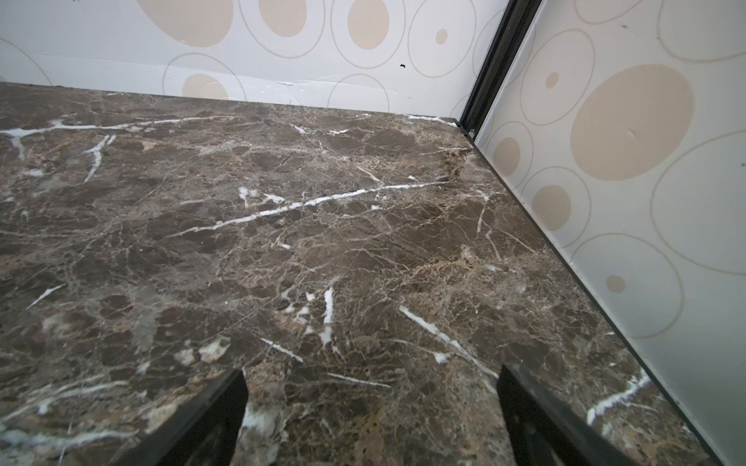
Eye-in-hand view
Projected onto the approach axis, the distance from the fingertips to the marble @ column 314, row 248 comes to 0.127 m.
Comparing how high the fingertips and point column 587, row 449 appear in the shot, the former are higher.
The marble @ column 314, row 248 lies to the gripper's left.
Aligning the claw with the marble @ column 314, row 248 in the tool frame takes 0.049 m to the left and 0.021 m down.
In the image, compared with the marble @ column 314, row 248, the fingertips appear lower.
